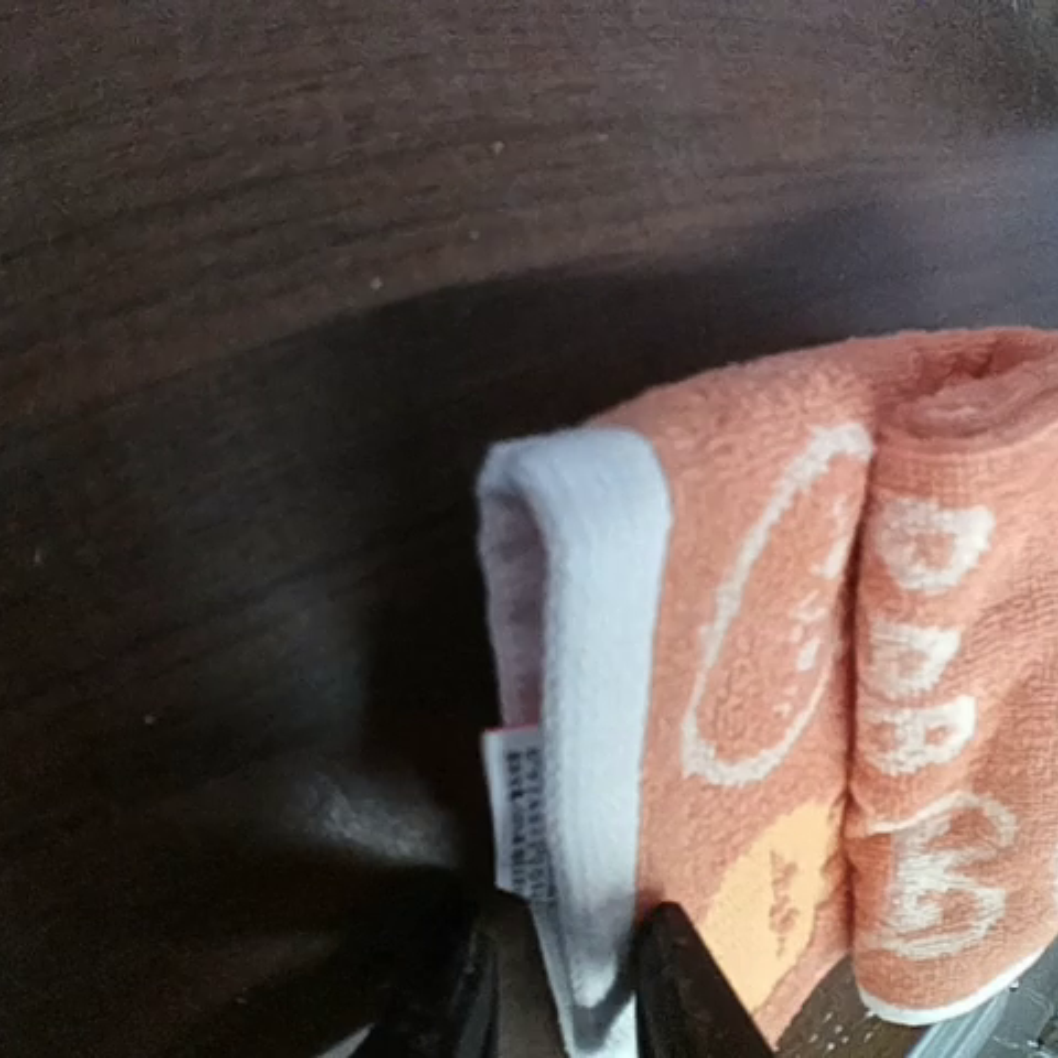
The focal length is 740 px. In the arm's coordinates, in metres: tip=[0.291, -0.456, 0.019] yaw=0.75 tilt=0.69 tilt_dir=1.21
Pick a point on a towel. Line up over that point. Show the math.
Towel: pixel (818, 594)
Spot straight below the gripper: (564, 934)
Gap right in the picture ≈ 0.030 m
Gap up in the picture ≈ 0.047 m
Picture right, in the arm's axes = (cos(yaw), sin(yaw)) = (cos(0.75), sin(0.75)) = (0.732, 0.682)
Picture up, in the arm's axes = (-sin(yaw), cos(yaw)) = (-0.682, 0.732)
Move = gap right × picture right + gap up × picture up = 0.030 × (0.732, 0.682) + 0.047 × (-0.682, 0.732) = (-0.010, 0.055) m
New position = tip + move = (0.291, -0.456) + (-0.010, 0.055) = (0.281, -0.401) m
Length of the move = √((-0.010)² + 0.055²) = 0.056 m
Lined up already (within 0.02 m)? 0.056 ≥ 0.02, so no
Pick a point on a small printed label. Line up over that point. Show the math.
Small printed label: pixel (510, 748)
Spot straight below the gripper: (564, 934)
Gap right in the picture ≈ -0.013 m
Gap up in the picture ≈ 0.036 m
Picture right, in the arm's axes = (cos(yaw), sin(yaw)) = (cos(0.75), sin(0.75)) = (0.732, 0.682)
Picture up, in the arm's axes = (-sin(yaw), cos(yaw)) = (-0.682, 0.732)
Move = gap right × picture right + gap up × picture up = -0.013 × (0.732, 0.682) + 0.036 × (-0.682, 0.732) = (-0.034, 0.017) m
New position = tip + move = (0.291, -0.456) + (-0.034, 0.017) = (0.257, -0.439) m
Length of the move = √((-0.034)² + 0.017²) = 0.038 m
Lined up already (within 0.02 m)? 0.038 ≥ 0.02, so no
